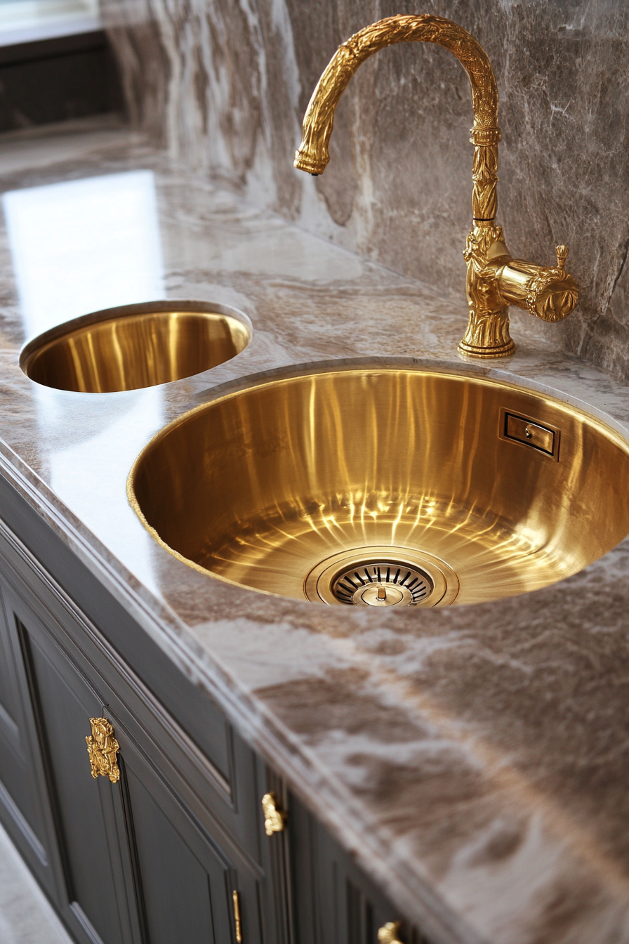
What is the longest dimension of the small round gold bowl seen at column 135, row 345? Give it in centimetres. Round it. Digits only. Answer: 22
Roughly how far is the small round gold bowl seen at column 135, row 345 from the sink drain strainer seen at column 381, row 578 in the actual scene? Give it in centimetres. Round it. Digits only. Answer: 38
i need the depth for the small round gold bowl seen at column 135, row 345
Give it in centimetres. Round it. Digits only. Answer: 140
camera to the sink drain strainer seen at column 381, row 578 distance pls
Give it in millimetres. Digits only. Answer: 1161
